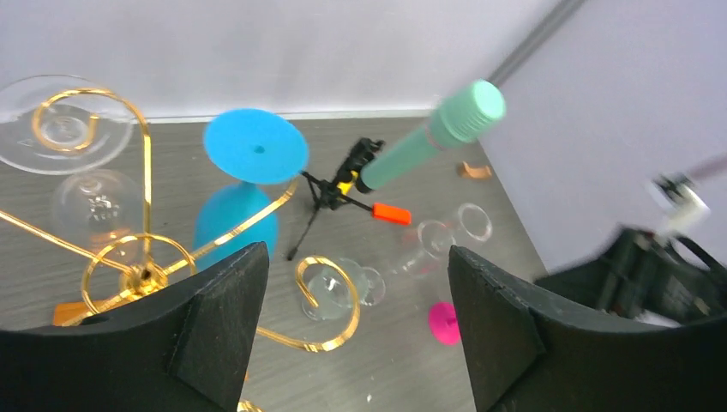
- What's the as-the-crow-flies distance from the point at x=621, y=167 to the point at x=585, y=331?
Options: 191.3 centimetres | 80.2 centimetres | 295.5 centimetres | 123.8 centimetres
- 80.2 centimetres
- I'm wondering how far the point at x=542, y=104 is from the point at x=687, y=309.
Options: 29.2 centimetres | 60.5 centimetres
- 60.5 centimetres
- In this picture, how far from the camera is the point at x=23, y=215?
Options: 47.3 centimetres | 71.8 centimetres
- 47.3 centimetres
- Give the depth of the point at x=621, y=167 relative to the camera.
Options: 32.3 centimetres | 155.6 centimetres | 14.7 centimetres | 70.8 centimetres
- 70.8 centimetres
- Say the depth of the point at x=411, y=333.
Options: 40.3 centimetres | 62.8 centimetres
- 62.8 centimetres
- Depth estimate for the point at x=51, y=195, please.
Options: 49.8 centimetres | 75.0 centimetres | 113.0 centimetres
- 49.8 centimetres
